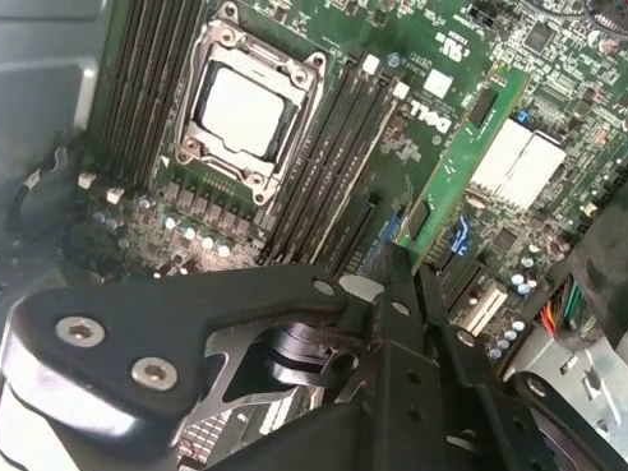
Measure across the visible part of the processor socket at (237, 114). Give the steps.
Physical span ≈ 8.3 cm
Endpoints: (210, 166), (273, 48)
Span in the image = √((273 - 210)² + (166 - 48)²) = 134 px
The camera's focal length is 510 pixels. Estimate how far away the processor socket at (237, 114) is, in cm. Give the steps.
Depth = focal length × physical span / span in the image = 510 × 8.3 / 134 = 31.6 cm
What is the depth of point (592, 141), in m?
0.295
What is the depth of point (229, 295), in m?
0.098
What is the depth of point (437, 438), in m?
0.082
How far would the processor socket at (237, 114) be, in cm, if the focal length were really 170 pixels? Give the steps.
Depth = focal length × physical span / span in the image = 170 × 8.3 / 134 = 10.5 cm
